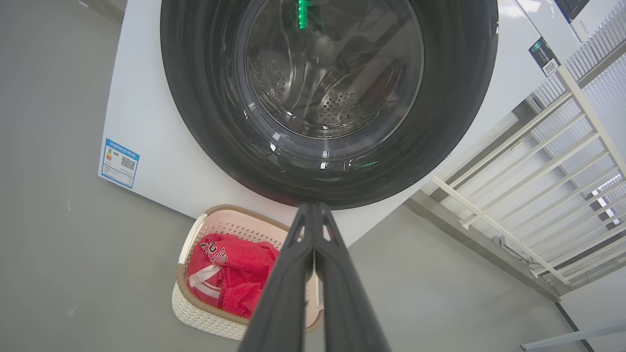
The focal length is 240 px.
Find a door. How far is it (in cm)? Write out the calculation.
Position in the image: (205, 98)
Edge pixels: (176, 104), (480, 104)
Span in the image = 480 − 176 = 304 px
Physical span ≈ 48.2 cm
Distance from the camera = focal length × physical span ÷ span in the image = 240 × 48.2 ÷ 304 = 38.1 cm
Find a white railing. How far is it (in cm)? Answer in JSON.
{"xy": [538, 161], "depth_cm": 154.3}
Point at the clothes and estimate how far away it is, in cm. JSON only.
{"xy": [229, 268], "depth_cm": 47.9}
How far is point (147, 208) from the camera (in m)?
0.55
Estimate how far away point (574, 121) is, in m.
1.30
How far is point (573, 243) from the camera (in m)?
1.98
